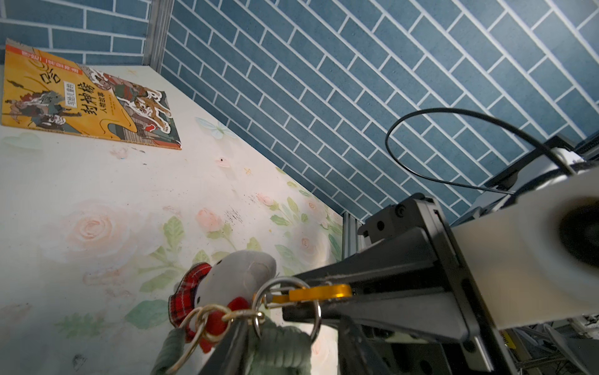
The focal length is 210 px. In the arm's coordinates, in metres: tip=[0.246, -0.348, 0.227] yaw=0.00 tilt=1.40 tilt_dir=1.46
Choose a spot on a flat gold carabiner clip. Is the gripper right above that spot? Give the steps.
Flat gold carabiner clip: pixel (318, 292)
Spot straight below the gripper: (277, 331)
Offset right in the picture ≈ 0.008 m
Offset up in the picture ≈ 0.009 m
Picture right, in the arm's axes = (cos(yaw), sin(yaw)) = (cos(0.00), sin(0.00)) = (1.000, 0.000)
Picture up, in the arm's axes = (-sin(yaw), cos(yaw)) = (0.000, 1.000)
Move = offset right × picture right + offset up × picture up = 0.008 × (1.000, 0.000) + 0.009 × (0.000, 1.000) = (0.008, 0.009) m
Target = tip + move = (0.246, -0.348) + (0.008, 0.009) = (0.254, -0.339) m
Length of the move = √(0.008² + 0.009²) = 0.012 m
Lined up (within 0.02 m)? 0.012 < 0.02, so yes
